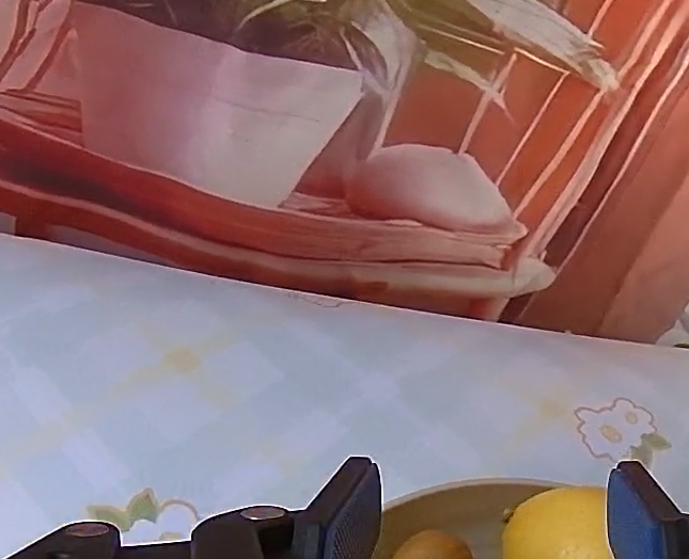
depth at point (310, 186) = 39 cm
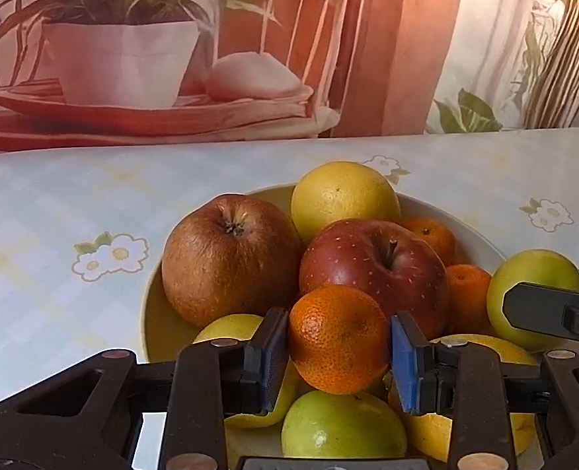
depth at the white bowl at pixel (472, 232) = 27 cm
